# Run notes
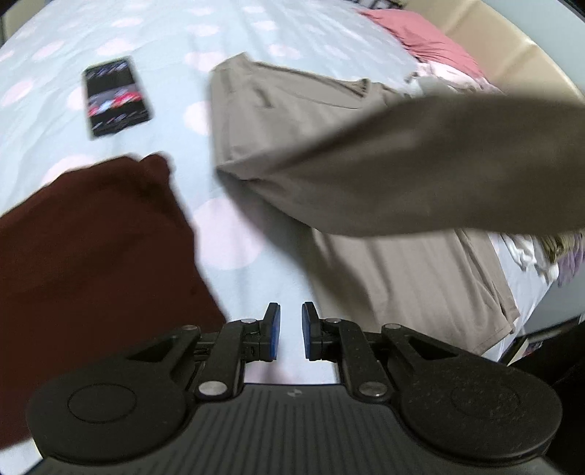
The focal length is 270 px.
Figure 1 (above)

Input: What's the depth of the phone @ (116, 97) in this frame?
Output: 244 millimeters
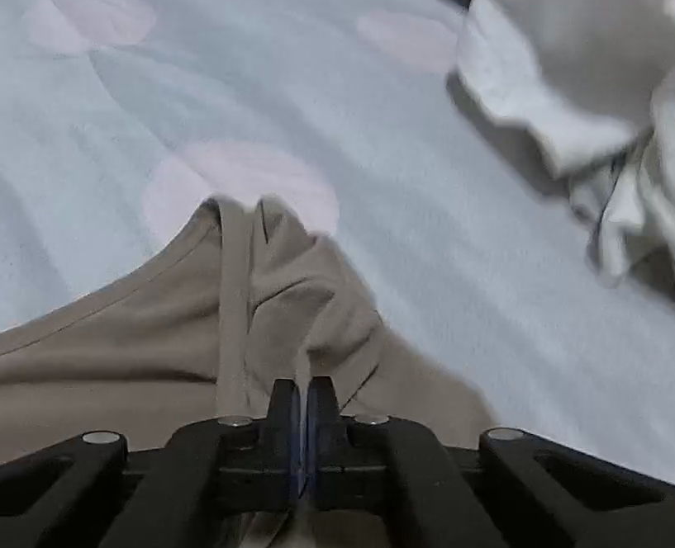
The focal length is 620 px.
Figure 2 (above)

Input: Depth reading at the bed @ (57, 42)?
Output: 262 millimeters
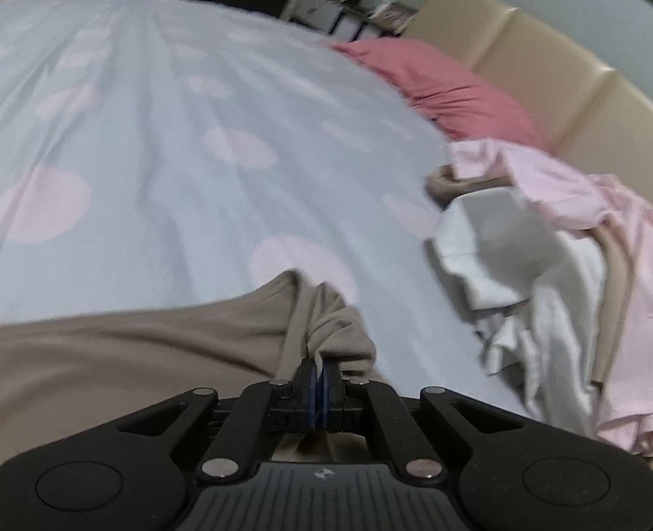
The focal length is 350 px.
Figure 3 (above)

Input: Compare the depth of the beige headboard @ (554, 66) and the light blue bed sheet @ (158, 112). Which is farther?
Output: the beige headboard
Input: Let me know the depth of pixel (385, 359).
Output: 204 millimeters
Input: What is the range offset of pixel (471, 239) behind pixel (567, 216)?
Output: 76 millimeters
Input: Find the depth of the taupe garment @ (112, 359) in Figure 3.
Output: 122 millimeters
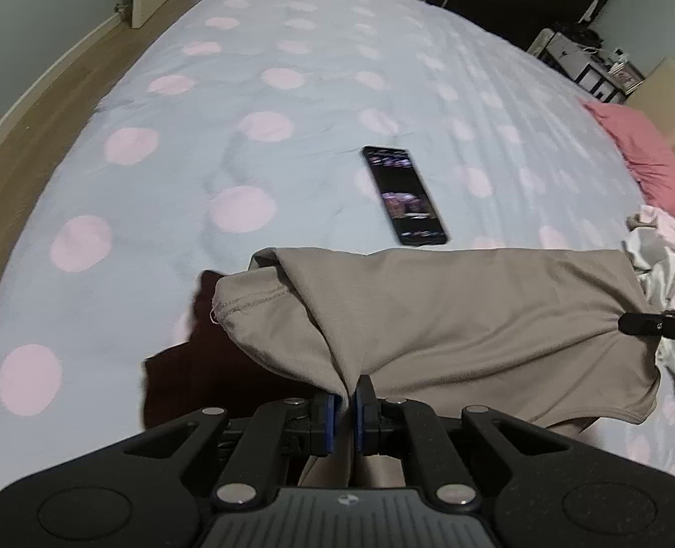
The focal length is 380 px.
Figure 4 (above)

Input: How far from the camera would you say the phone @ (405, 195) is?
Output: 474 millimeters
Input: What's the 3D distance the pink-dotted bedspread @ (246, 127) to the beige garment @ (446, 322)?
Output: 404 millimeters
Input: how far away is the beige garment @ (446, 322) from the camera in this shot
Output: 185 millimeters
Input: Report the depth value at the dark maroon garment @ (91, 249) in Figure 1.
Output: 164 millimeters
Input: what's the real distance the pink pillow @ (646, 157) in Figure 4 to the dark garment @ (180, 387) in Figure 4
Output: 1613 millimeters
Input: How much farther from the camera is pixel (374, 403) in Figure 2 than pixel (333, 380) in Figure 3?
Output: 56 millimeters
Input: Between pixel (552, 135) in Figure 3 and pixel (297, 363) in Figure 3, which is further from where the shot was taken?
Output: pixel (552, 135) in Figure 3
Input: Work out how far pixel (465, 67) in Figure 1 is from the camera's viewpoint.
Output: 829 millimeters
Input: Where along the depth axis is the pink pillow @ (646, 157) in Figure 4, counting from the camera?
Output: 1021 millimeters
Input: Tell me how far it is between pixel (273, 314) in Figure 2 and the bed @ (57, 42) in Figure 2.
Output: 192 millimeters
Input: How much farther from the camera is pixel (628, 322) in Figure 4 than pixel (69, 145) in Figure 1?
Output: 44 millimeters
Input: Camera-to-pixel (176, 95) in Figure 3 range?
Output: 314 millimeters
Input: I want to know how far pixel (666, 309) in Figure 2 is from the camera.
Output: 247 millimeters
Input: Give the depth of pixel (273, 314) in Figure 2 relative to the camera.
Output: 172 millimeters
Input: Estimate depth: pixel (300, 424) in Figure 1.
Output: 46 millimeters
